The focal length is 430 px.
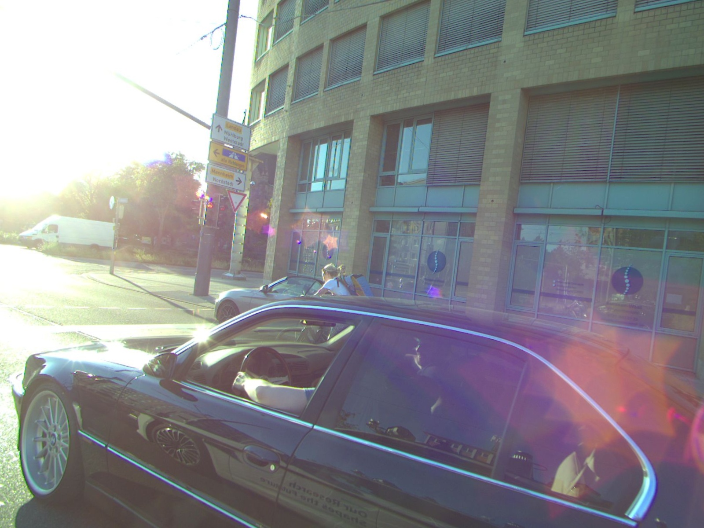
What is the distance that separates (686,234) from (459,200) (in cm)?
601

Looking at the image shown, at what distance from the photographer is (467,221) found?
44.7 feet

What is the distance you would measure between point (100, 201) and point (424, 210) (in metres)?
76.8

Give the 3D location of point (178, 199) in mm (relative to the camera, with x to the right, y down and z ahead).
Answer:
(-20924, -7418, 53136)

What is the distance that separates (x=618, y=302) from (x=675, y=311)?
3.96ft

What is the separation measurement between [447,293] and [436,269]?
0.84 meters

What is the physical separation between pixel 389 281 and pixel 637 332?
25.4 feet

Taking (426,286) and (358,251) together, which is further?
(358,251)

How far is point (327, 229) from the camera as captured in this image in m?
20.9

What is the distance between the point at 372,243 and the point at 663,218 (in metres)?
8.99

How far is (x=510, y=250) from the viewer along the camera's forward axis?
1250 cm

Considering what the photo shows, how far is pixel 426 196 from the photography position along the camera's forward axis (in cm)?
1472

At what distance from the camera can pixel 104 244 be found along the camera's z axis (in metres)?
37.8

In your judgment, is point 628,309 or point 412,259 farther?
point 412,259

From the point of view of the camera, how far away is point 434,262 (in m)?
14.3

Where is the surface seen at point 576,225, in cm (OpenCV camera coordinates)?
(606, -101, 1165)

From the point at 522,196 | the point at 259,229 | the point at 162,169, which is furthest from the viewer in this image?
the point at 259,229

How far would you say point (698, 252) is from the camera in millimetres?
12371

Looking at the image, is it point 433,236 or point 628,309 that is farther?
point 433,236

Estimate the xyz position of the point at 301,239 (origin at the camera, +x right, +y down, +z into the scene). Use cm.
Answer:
(-228, -108, 1973)

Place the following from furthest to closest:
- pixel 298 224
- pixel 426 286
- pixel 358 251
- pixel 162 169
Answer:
pixel 162 169
pixel 298 224
pixel 358 251
pixel 426 286

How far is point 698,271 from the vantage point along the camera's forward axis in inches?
398

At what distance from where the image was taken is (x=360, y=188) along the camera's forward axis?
52.2ft
